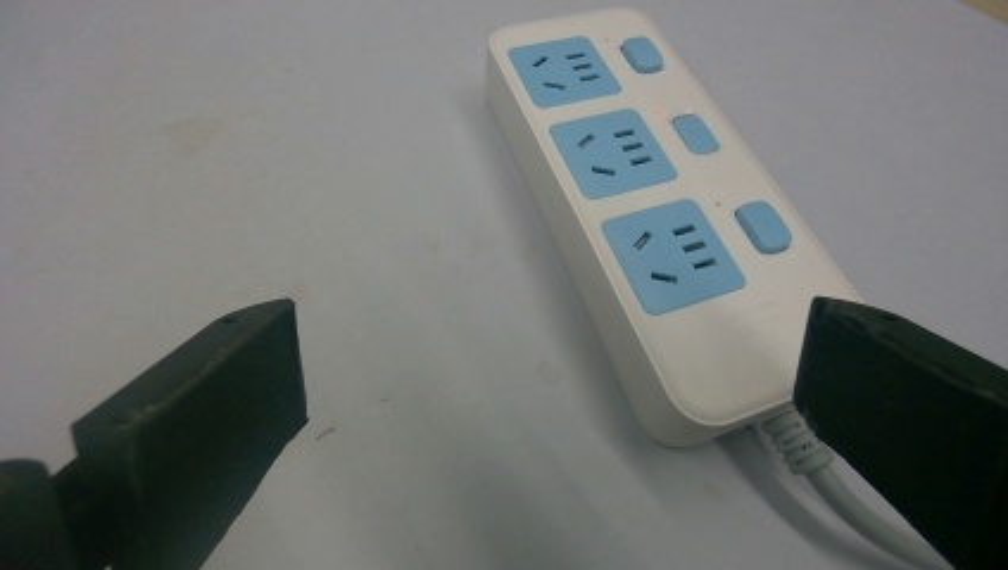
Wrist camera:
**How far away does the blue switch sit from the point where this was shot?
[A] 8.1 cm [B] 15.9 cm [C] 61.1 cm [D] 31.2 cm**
[B]

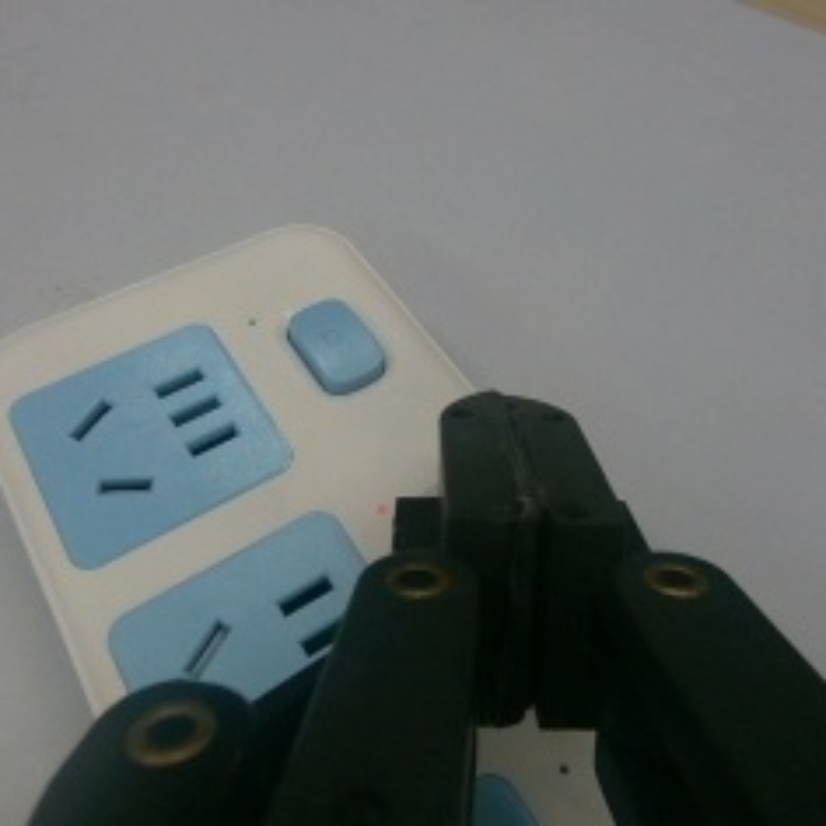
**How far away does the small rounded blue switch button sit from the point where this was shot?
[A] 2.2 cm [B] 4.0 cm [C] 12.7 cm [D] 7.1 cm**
[C]

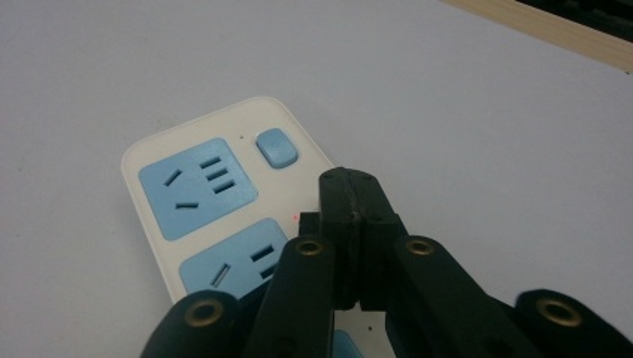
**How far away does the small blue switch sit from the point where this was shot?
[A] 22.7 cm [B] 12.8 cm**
[B]

